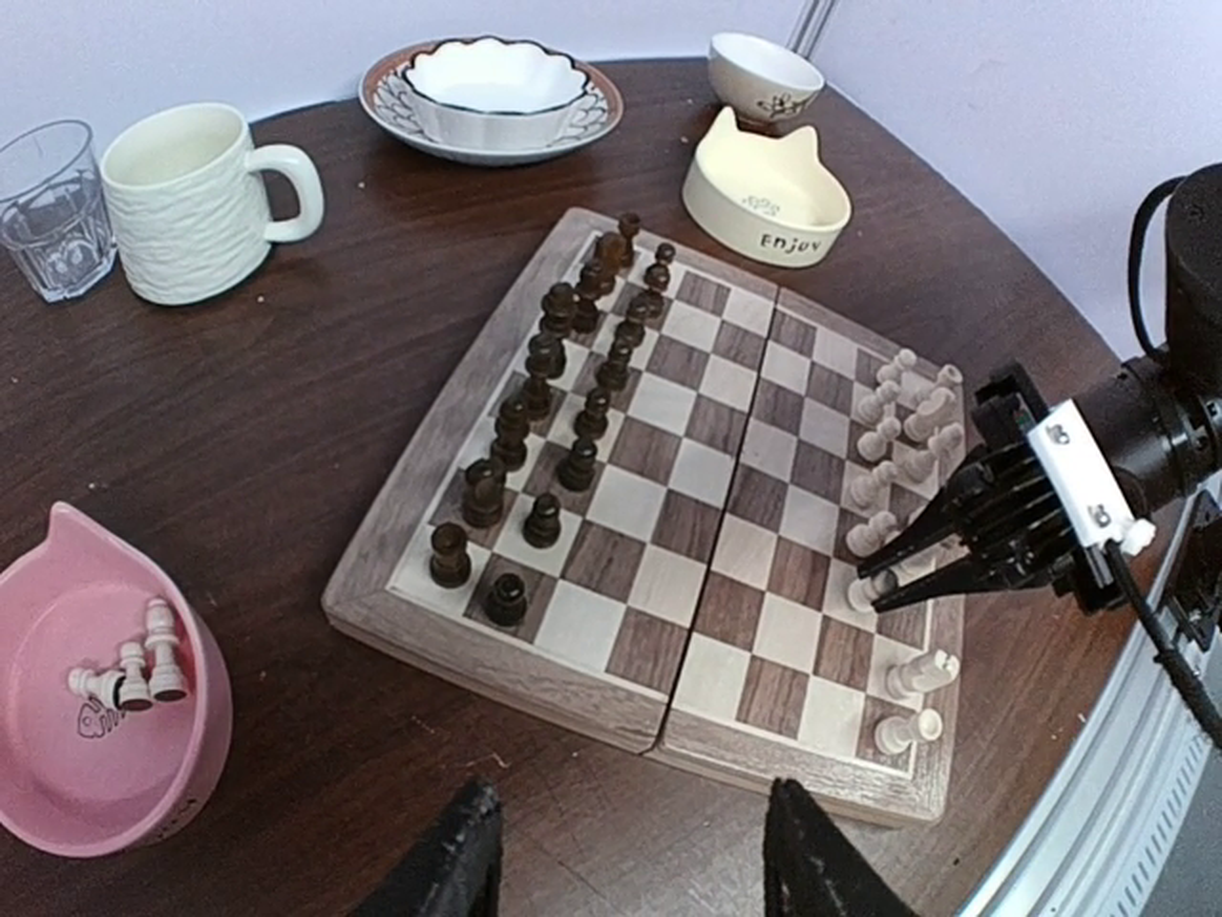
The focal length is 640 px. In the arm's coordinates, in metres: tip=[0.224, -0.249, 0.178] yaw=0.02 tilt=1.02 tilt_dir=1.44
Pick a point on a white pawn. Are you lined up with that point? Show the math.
White pawn: pixel (862, 595)
Going straight down, the gripper lands at: (537, 829)
Error right in the picture ~ 0.142 m
Error up in the picture ~ 0.103 m
Picture right, in the arm's axes = (cos(yaw), sin(yaw)) = (cos(0.02), sin(0.02)) = (1.000, 0.020)
Picture up, in the arm's axes = (-sin(yaw), cos(yaw)) = (-0.020, 1.000)
Move = error right * picture right + error up * picture up = 0.142 * (1.000, 0.020) + 0.103 * (-0.020, 1.000) = (0.140, 0.106) m
Goal = tip + move = (0.224, -0.249) + (0.140, 0.106) = (0.364, -0.143) m
Distance to move = sqrt(0.140**2 + 0.106**2) = 0.176 m
Lined up (within 0.02 m)? 0.176 >= 0.02, so no
